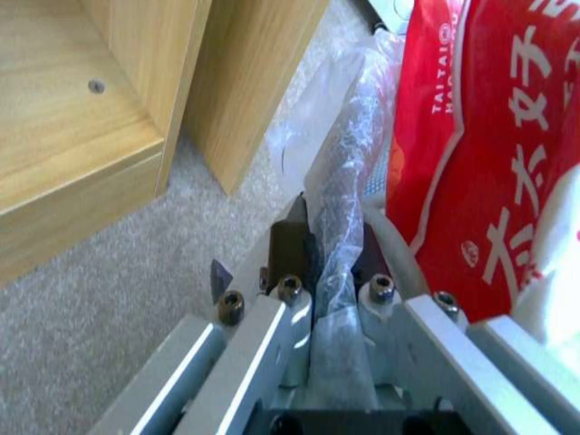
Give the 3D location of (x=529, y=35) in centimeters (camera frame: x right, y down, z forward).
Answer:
(10.2, -5.8, 12.3)

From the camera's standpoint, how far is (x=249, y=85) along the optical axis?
0.401 m

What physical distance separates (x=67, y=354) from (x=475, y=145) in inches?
15.04

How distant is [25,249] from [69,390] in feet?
0.370

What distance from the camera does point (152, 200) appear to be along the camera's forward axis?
0.419m

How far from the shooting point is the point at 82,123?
0.304 meters

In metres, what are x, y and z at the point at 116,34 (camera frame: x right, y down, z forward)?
(-0.211, -0.169, 0.358)

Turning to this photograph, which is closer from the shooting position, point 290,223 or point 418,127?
point 290,223

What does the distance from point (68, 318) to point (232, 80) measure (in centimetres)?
29.2

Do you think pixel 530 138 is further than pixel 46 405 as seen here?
No

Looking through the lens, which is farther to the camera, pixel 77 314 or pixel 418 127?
pixel 77 314

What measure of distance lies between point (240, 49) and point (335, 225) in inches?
13.14

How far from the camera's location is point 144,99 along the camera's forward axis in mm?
360

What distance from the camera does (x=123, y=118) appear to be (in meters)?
0.339

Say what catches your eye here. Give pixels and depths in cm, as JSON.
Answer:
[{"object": "red wrapper", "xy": [483, 151], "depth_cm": 15.0}]

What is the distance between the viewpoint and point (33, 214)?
0.875 feet

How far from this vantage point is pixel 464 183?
0.162 metres

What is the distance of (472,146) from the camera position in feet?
0.509
